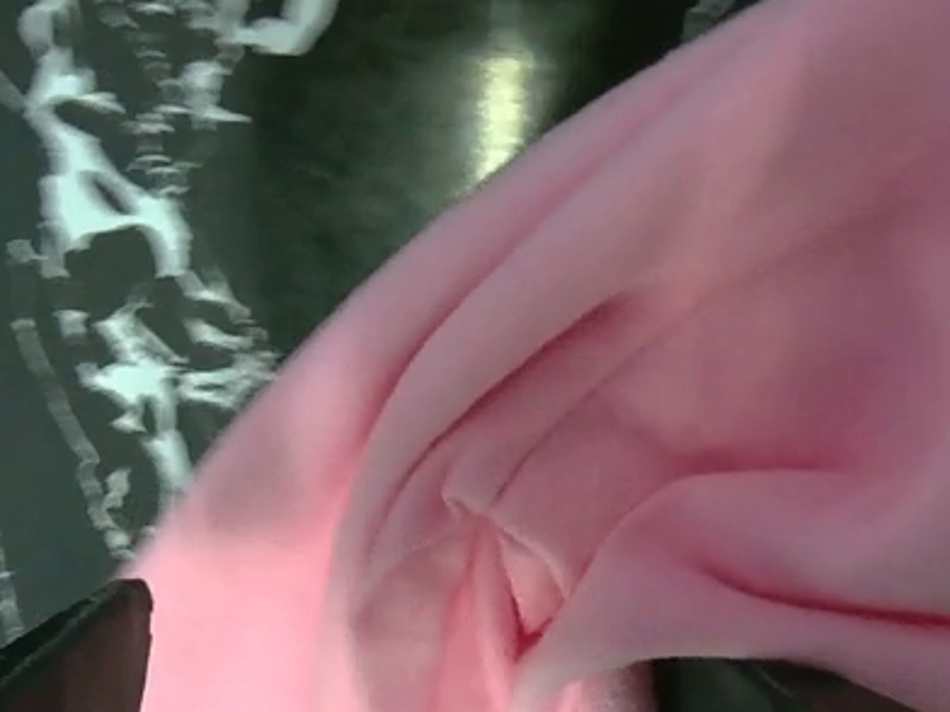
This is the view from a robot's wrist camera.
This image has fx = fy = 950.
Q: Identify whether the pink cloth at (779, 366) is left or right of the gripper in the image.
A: right
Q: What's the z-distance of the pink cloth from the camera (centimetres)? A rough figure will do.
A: 11 centimetres
